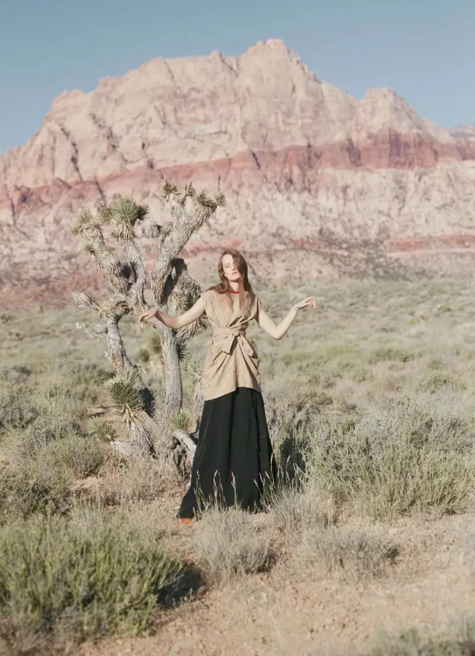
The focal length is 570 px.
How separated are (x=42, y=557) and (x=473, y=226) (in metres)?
84.7

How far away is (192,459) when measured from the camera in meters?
5.36

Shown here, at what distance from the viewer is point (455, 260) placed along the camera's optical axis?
7400cm

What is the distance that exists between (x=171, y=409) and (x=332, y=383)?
18.0ft

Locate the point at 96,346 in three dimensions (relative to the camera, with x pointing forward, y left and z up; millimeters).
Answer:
(19109, 4713, -615)

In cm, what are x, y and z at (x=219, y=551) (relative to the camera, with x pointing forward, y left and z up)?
(351, 11, -138)

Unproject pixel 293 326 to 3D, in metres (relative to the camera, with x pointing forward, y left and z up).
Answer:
(23.00, -2.23, 0.07)

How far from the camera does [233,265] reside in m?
4.51

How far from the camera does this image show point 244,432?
14.5 feet

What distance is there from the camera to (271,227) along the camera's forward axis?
77.9 m

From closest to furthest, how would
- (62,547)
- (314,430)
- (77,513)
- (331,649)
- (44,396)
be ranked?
1. (331,649)
2. (62,547)
3. (77,513)
4. (314,430)
5. (44,396)

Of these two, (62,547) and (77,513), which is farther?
(77,513)

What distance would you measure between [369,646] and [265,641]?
54 centimetres

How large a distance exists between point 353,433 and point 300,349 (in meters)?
8.98

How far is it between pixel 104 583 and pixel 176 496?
2097mm

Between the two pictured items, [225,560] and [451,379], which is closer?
[225,560]

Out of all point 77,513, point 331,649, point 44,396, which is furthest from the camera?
point 44,396

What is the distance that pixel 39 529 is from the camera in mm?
3293

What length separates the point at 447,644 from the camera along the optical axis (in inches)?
99.3

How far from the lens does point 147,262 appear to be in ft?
217

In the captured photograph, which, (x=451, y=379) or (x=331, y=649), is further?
(x=451, y=379)

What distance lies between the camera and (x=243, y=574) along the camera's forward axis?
3.38m

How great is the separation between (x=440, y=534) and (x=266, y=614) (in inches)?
59.0
